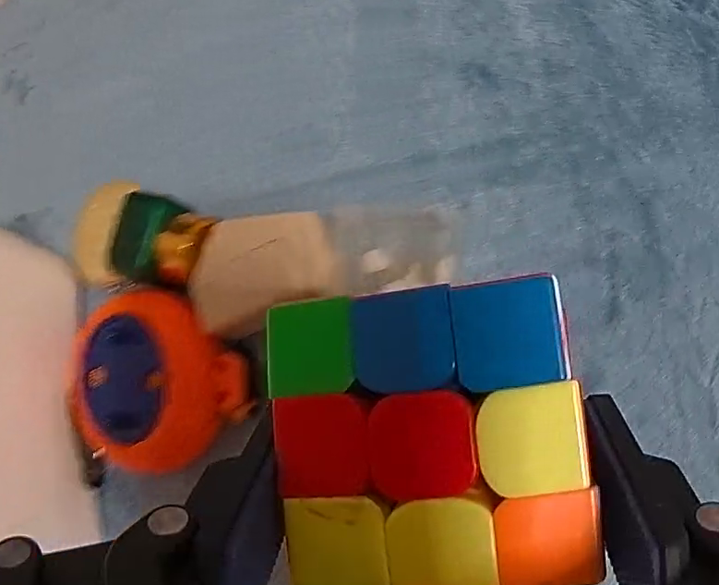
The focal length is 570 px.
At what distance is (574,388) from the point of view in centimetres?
8.5

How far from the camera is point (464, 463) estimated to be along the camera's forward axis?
0.087 meters

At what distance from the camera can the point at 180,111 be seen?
0.271m

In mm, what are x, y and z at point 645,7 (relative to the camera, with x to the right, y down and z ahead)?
(120, -122, 200)

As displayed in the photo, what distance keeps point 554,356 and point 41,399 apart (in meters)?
0.230

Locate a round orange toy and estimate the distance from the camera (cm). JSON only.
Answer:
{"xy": [140, 392], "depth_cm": 21.2}

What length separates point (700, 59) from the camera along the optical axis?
0.189 meters

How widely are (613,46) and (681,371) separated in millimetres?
134

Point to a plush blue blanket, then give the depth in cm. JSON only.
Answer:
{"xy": [528, 50], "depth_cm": 21.5}

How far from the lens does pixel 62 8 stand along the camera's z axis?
332 mm

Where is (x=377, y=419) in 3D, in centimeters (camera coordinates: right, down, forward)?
(0.3, 2.1, 9.2)

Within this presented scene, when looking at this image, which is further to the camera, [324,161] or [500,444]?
[324,161]

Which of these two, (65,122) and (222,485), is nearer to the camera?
(222,485)

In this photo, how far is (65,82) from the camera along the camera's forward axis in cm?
31.1

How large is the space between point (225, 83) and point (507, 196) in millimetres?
151

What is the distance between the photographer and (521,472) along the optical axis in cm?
8.5

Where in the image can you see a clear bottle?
(288, 253)

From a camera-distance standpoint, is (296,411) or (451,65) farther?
(451,65)

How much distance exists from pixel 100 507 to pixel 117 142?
7.37 inches

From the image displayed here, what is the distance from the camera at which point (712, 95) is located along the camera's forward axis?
0.186 m
